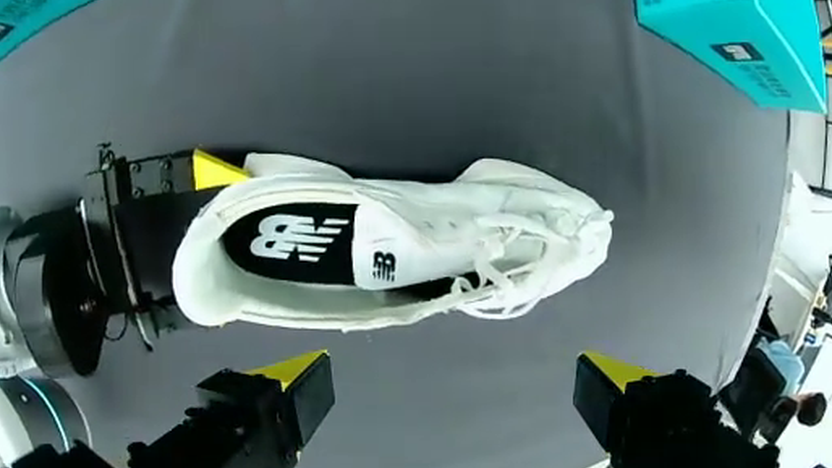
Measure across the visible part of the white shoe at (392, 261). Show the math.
Real size ≈ 7.3 cm
Endpoints: (391, 324), (394, 181)
Size in the image = √((394 - 391)² + (324 - 181)²) = 143 px
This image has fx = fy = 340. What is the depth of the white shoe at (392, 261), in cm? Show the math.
Depth = focal length × real size / size in the image = 340 × 7.3 / 143 = 17.4 cm
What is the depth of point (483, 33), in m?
0.23
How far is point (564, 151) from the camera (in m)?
0.28
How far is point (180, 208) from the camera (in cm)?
18.9
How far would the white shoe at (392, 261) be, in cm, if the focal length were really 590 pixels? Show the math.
Depth = focal length × real size / size in the image = 590 × 7.3 / 143 = 30.1 cm
